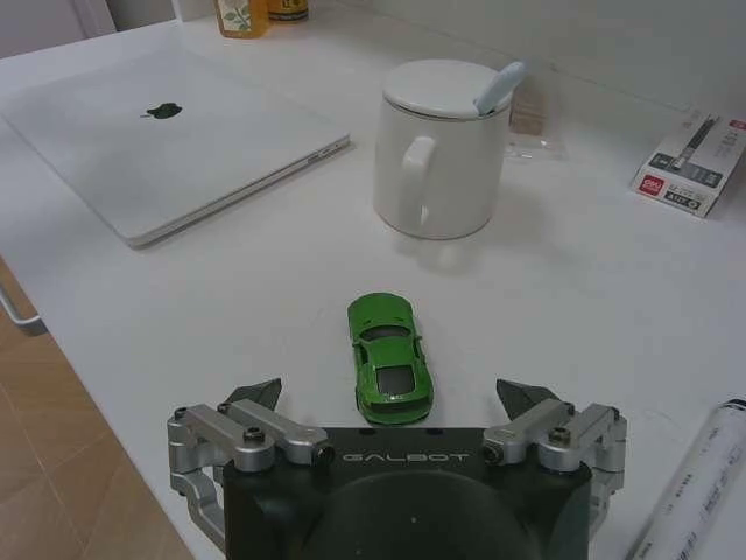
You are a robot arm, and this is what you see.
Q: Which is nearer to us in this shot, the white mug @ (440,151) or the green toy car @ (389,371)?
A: The green toy car
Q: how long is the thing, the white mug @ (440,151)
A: 12.3 centimeters
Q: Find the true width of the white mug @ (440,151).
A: 8.5 centimeters
